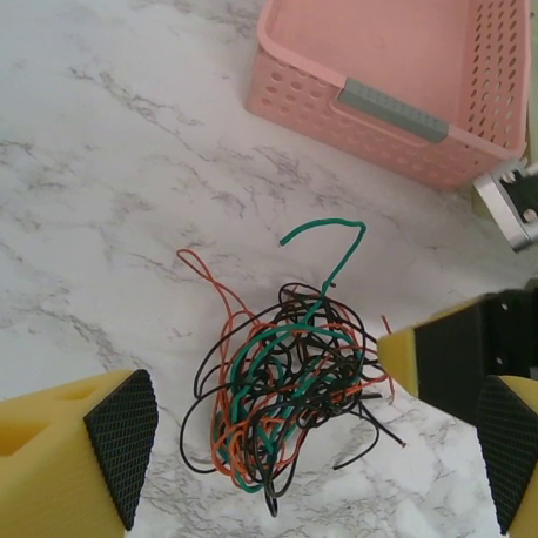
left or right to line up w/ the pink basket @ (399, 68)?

right

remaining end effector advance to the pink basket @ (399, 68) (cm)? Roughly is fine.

approx. 40 centimeters

